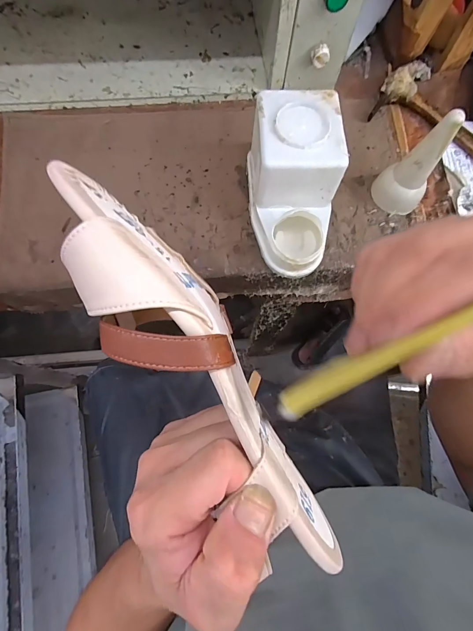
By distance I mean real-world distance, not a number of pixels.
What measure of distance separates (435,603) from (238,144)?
554 millimetres

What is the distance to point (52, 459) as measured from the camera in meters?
0.831

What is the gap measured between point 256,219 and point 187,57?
0.329 metres

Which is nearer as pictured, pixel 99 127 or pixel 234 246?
pixel 234 246

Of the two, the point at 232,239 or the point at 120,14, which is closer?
the point at 232,239

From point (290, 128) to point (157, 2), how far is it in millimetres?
436

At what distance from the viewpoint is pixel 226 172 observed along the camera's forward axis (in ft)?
1.635

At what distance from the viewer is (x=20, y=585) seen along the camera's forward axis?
0.552 meters

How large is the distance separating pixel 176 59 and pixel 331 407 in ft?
2.072

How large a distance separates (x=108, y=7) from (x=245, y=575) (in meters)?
0.812

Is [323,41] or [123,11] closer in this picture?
[323,41]

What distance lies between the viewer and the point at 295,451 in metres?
0.483

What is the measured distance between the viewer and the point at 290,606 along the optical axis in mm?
243

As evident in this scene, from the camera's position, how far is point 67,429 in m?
0.861

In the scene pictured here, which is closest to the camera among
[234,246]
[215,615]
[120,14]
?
[215,615]

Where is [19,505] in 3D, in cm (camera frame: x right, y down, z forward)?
(-38.1, 33.3, 58.2)

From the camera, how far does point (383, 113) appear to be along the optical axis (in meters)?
0.537

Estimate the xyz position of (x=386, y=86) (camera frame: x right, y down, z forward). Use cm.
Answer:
(23.5, -36.0, 52.2)

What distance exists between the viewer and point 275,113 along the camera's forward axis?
38.6 cm

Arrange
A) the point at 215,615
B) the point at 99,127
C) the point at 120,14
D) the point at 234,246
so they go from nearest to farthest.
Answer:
1. the point at 215,615
2. the point at 234,246
3. the point at 99,127
4. the point at 120,14

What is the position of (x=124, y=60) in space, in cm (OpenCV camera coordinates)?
(-18.3, -41.7, 54.3)

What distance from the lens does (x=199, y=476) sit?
133 mm

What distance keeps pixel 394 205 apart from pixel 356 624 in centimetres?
46.4
